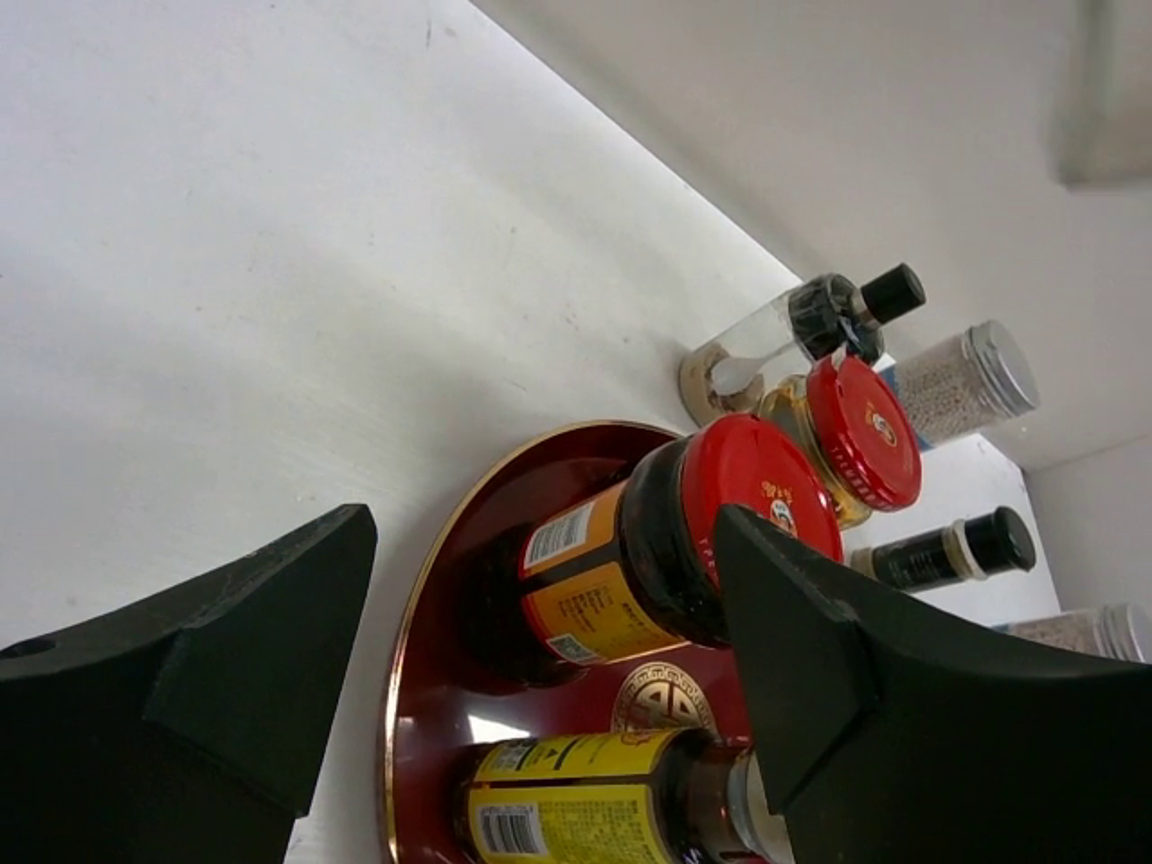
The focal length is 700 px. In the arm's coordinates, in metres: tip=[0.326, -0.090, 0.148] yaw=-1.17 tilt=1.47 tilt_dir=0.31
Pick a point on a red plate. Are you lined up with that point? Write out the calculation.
Red plate: at (686, 684)
Spot straight below the gripper: (297, 652)
Gap right in the image ≈ 0.190 m
Gap up in the image ≈ 0.014 m, after correcting for the viewing angle (in raw pixels, the point is below the landing spot)
Image right, in the arm's axes = (cos(yaw), sin(yaw)) = (cos(-1.17), sin(-1.17)) = (0.390, -0.921)
Image up, in the arm's axes = (-sin(yaw), cos(yaw)) = (0.921, 0.390)
Move = gap right × image right + gap up × image up = 0.190 × (0.390, -0.921) + 0.014 × (0.921, 0.390) = (0.087, -0.170) m
Goal = tip + move = (0.326, -0.090) + (0.087, -0.170) = (0.413, -0.260) m
Distance to move = √(0.087² + (-0.170)²) = 0.191 m
Lined up (within 0.02 m)? 0.191 ≥ 0.02, so no
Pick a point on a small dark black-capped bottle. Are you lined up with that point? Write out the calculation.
Small dark black-capped bottle: at (981, 548)
Spot straight below the gripper: (297, 652)
Gap right in the image ≈ 0.372 m
Gap up in the image ≈ 0.104 m
Image right, in the arm's axes = (cos(yaw), sin(yaw)) = (cos(-1.17), sin(-1.17)) = (0.390, -0.921)
Image up, in the arm's axes = (-sin(yaw), cos(yaw)) = (0.921, 0.390)
Move = gap right × image right + gap up × image up = 0.372 × (0.390, -0.921) + 0.104 × (0.921, 0.390) = (0.241, -0.302) m
Goal = tip + move = (0.326, -0.090) + (0.241, -0.302) = (0.567, -0.392) m
Distance to move = √(0.241² + (-0.302)²) = 0.386 m
Lined up (within 0.02 m)? 0.386 ≥ 0.02, so no
